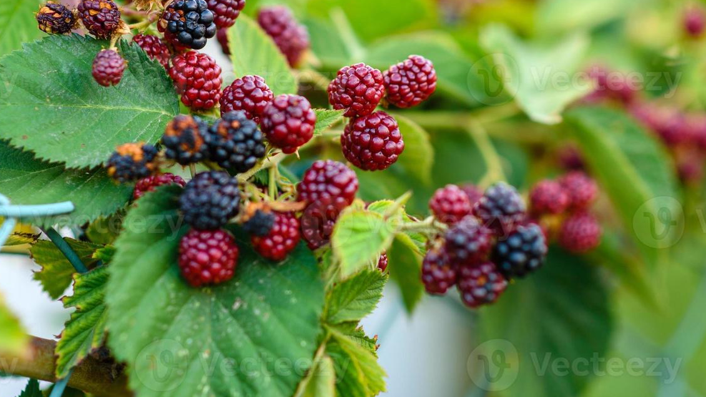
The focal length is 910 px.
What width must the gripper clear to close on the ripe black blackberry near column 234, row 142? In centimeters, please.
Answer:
Around 1.8 centimeters.
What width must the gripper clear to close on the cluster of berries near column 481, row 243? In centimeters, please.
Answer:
Around 4.0 centimeters.
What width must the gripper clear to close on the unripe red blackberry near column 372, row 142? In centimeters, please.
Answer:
Around 1.8 centimeters.
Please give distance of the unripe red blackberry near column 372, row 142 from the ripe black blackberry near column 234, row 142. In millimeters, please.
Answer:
Around 50 millimeters.
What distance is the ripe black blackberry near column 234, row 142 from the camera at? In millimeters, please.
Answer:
Around 261 millimeters.
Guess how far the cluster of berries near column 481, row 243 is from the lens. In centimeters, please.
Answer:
Around 28.3 centimeters.
